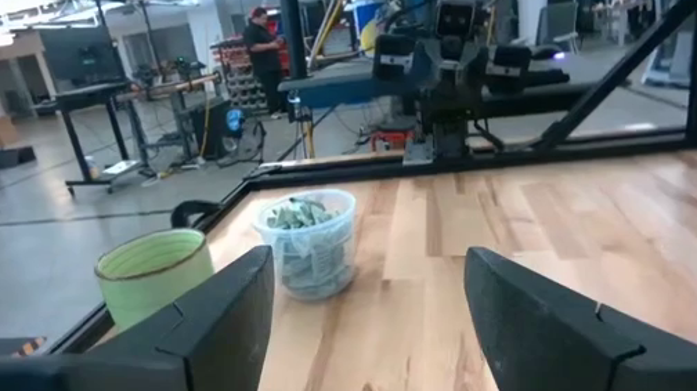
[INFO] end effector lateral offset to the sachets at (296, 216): 4.1cm to the left
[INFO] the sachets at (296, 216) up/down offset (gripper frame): 10.1cm down
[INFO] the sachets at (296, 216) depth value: 39.2cm
